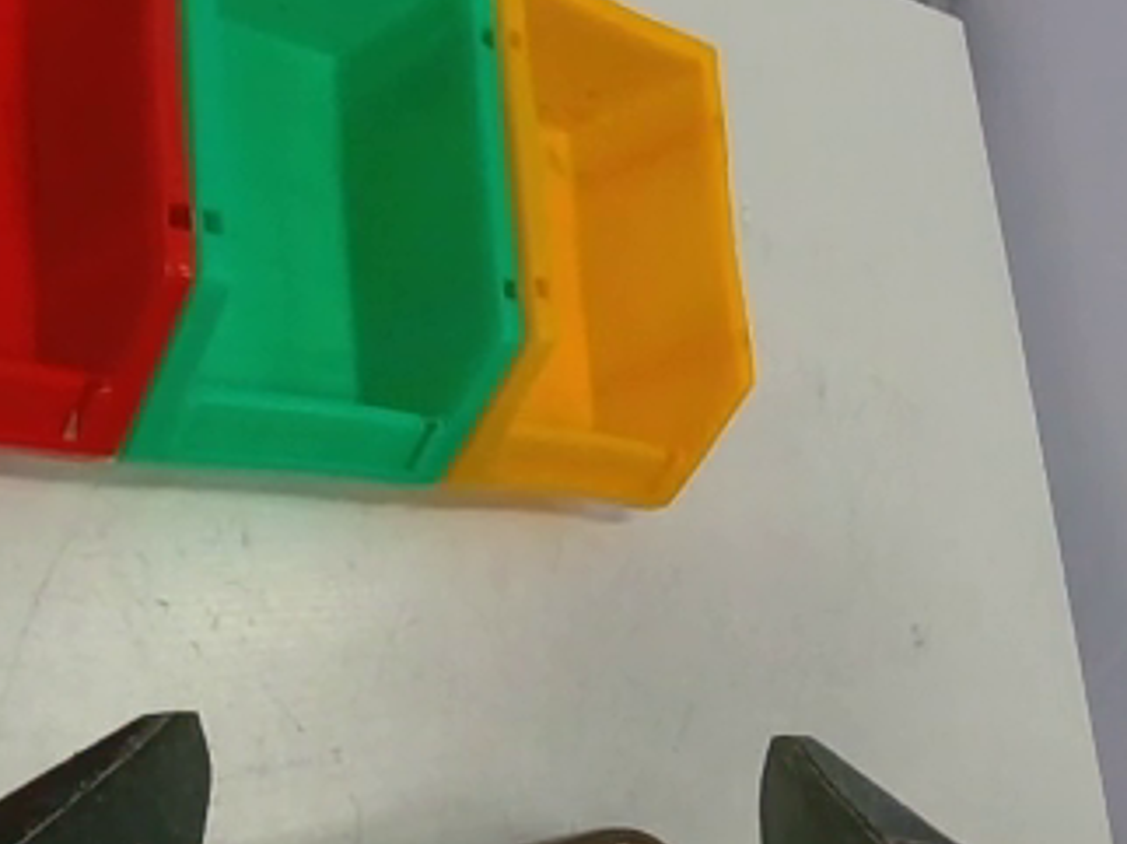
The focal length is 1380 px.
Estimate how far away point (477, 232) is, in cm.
45.7
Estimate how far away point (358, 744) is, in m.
0.48
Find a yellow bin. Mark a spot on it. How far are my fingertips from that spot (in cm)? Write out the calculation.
Where the fingertips would meet: at (477, 756), depth ~ 14.9 cm
Yellow bin: at (628, 379), depth ~ 56.9 cm
Ahead = object depth - fingertip depth = 56.9 - 14.9 = 42.0 cm
Right of the fingertips ~ 4.8 cm
Down from the fingertips ~ -10.7 cm
Straight-line distance = sqrt(ahead**2 + right**2 + down**2) = sqrt(42.0**2 + 4.8**2 + (-10.7)**2) = 43.6 cm
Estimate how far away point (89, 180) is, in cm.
39.5
